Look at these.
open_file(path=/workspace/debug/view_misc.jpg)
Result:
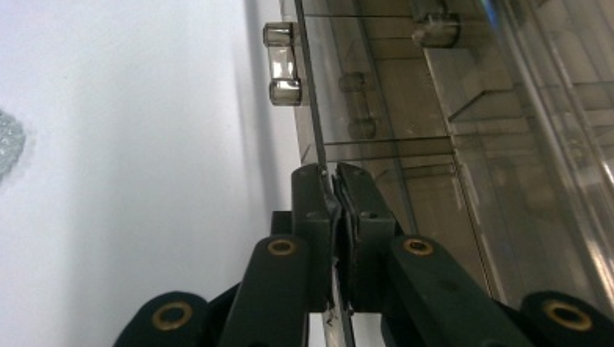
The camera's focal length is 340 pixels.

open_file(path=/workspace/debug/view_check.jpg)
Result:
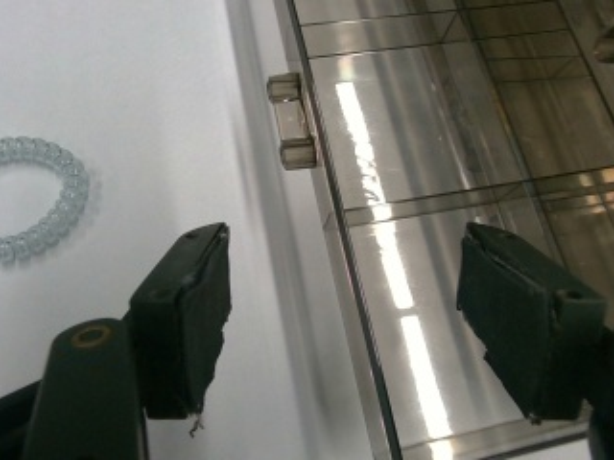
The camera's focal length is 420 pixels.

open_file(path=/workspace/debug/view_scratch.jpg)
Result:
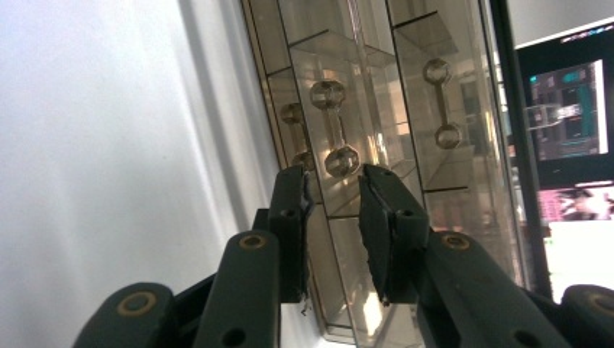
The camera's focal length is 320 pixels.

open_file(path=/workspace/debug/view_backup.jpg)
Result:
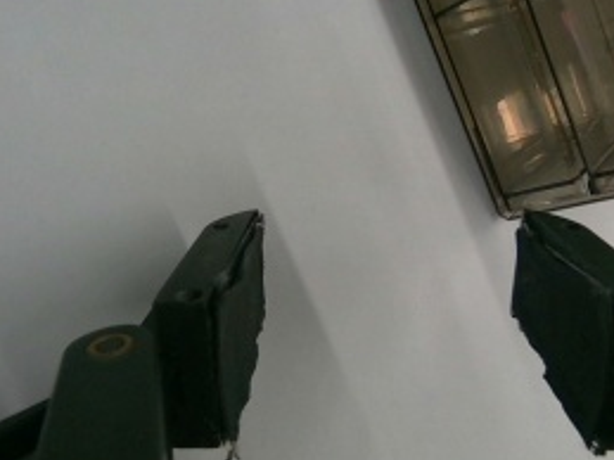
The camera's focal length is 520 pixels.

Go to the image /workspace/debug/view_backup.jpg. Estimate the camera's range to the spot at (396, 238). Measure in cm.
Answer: I'd say 16.2 centimetres.
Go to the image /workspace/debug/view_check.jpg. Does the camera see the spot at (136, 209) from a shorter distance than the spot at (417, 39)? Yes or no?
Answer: yes
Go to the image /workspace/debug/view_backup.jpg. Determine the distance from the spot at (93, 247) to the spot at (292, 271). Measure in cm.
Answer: It comes to 4.9 centimetres.
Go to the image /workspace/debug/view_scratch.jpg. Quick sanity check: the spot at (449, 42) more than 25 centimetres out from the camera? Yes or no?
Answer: no
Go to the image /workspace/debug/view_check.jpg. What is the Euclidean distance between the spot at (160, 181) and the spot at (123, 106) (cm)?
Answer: Estimated: 3.8 centimetres.
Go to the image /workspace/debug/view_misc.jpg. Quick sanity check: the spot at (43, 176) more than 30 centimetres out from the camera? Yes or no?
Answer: no
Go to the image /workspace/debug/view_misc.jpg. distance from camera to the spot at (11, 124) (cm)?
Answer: Approximately 15.8 centimetres.
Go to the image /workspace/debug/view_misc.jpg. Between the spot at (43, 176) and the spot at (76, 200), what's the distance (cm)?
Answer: roughly 2.0 centimetres
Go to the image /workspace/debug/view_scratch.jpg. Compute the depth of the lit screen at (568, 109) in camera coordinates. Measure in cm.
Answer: The lit screen at (568, 109) sits about 155.1 centimetres away.
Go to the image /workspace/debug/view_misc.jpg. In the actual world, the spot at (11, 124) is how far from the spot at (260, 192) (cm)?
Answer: Best guess: 12.3 centimetres.
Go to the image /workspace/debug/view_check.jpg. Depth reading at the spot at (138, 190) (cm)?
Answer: That's 16.7 centimetres.
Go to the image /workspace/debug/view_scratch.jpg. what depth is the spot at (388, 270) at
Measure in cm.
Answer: The spot at (388, 270) sits about 7.6 centimetres away.
